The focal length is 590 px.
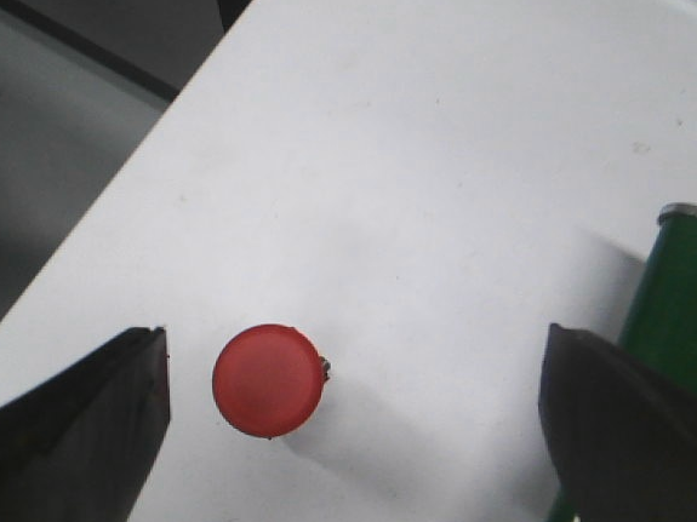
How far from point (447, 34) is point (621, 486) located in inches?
11.80

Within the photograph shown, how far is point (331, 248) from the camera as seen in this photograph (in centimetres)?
30.1

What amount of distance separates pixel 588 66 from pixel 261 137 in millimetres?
192

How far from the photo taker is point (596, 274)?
11.92 inches

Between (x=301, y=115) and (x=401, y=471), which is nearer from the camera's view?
(x=401, y=471)

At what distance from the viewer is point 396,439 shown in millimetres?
279

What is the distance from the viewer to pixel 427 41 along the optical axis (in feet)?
1.102

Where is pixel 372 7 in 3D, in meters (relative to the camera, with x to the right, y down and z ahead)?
(0.014, -0.147, 0.340)

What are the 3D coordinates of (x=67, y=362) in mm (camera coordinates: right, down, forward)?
(-129, 47, 281)

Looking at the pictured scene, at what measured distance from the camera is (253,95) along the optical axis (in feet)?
1.051

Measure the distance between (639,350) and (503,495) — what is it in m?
0.095

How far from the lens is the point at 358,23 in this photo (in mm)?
336

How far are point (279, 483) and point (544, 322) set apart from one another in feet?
0.482

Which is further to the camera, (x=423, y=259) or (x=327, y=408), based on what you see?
(x=423, y=259)

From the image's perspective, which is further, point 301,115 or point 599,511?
point 301,115

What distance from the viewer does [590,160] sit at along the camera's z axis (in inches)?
12.63

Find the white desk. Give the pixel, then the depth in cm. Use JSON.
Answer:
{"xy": [430, 184], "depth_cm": 31.3}

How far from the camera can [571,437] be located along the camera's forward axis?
10.2 centimetres
